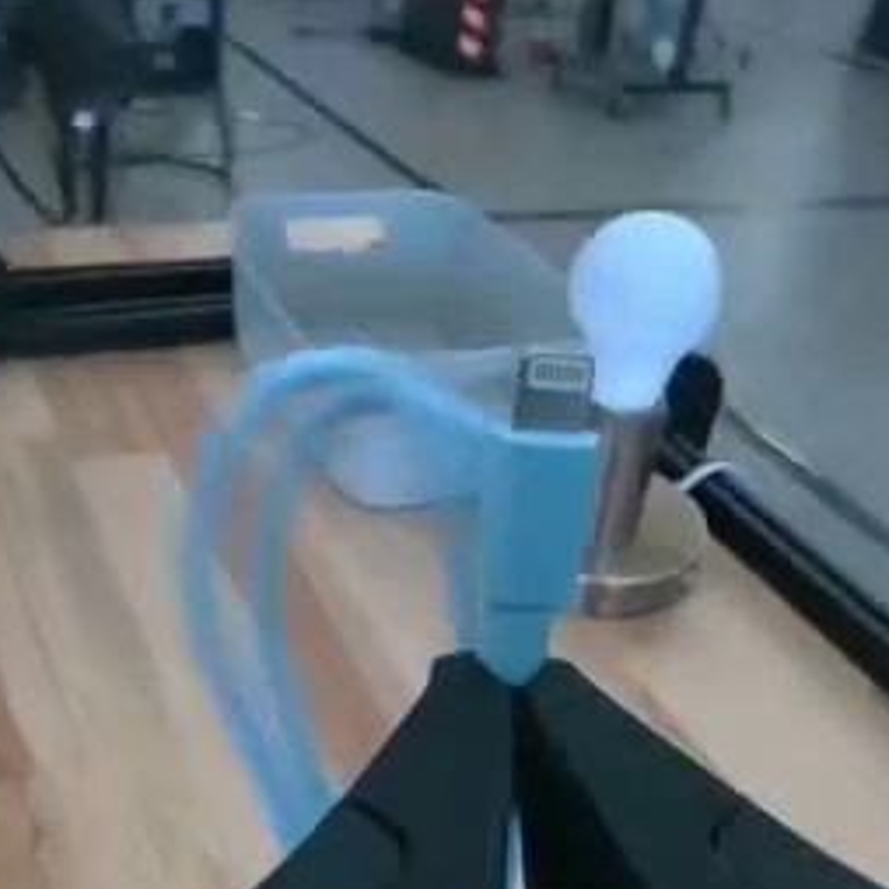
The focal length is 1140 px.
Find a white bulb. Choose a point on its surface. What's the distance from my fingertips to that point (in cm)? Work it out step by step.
Where the fingertips would meet: at (512, 705), depth ≈ 10.9 cm
White bulb: at (645, 271), depth ≈ 42.8 cm
Ahead = object depth − fingertip depth = 42.8 − 10.9 = 31.9 cm
Right of the fingertips ≈ 8.1 cm
Down from the fingertips ≈ -10.8 cm
Distance = √(ahead² + right² + down²) = √(31.9² + 8.1² + (-10.8)²) = 34.6 cm
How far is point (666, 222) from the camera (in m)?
0.438
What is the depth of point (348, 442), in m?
0.516
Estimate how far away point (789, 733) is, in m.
0.432
